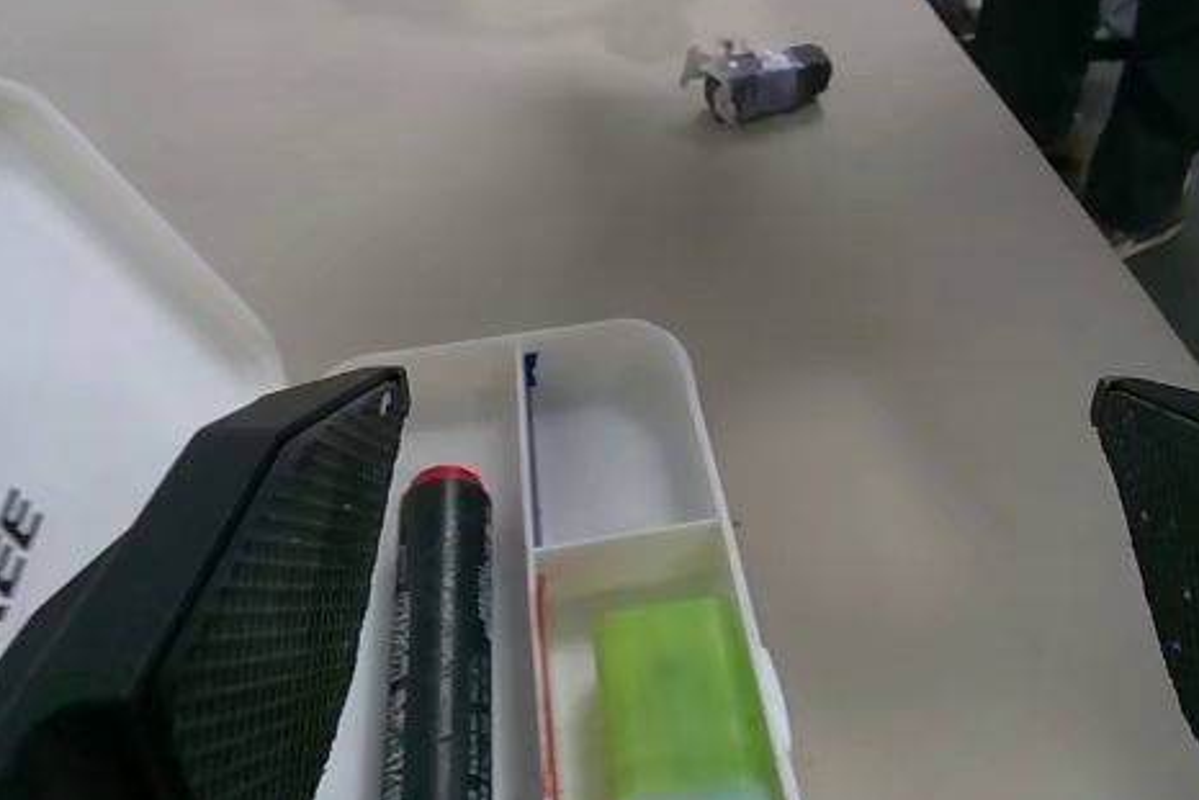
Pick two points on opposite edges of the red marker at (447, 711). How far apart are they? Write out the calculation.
True size ≈ 1.9 cm
Edge pixels: (387, 711), (490, 711)
Size in pixels = 490 − 387 = 103 px
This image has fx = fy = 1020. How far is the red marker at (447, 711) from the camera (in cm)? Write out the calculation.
Depth = focal length × true size ÷ size in pixels = 1020 × 1.9 ÷ 103 = 18.8 cm
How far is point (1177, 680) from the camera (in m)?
0.088
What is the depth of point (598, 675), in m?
0.191
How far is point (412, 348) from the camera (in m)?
0.261
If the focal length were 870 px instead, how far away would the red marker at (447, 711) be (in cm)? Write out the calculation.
Depth = focal length × true size ÷ size in pixels = 870 × 1.9 ÷ 103 = 16.0 cm
